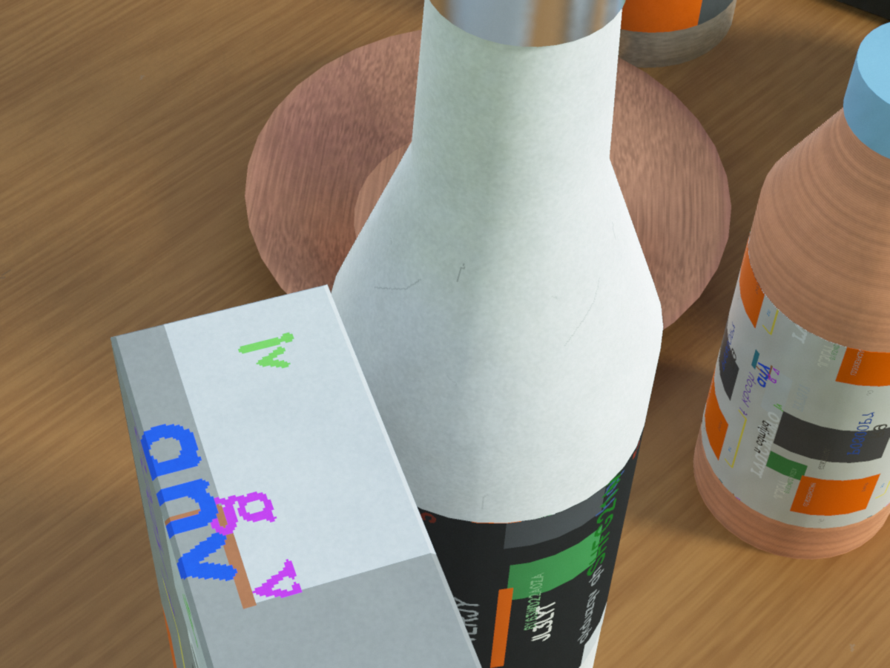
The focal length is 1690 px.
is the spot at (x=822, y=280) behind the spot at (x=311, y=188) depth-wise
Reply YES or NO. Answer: NO
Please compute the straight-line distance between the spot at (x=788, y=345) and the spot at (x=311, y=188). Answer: About 171 mm.
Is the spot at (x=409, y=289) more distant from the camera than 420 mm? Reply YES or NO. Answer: NO
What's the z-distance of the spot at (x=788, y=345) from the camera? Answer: Maybe 379 mm.
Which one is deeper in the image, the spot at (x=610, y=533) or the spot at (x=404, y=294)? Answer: I'd go with the spot at (x=610, y=533).
